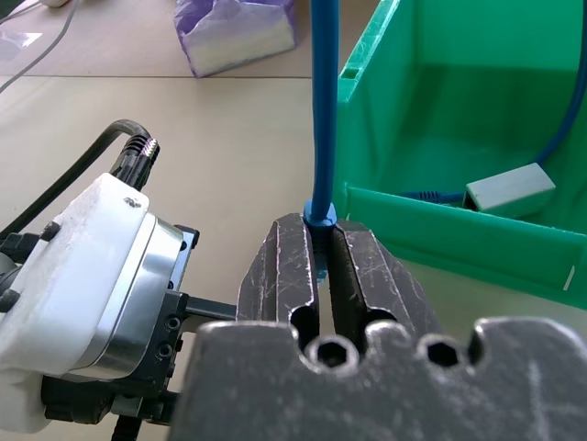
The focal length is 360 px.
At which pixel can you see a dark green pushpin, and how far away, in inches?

I don't see any dark green pushpin in this image.

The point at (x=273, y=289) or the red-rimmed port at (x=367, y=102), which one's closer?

I can't find the red-rimmed port in this picture.

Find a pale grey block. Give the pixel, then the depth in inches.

(x=509, y=189), 6.9 inches

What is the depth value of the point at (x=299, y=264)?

around 2.8 inches

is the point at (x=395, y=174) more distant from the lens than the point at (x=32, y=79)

no

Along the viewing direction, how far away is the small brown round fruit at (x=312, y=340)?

I don't see the small brown round fruit anywhere in the frame.

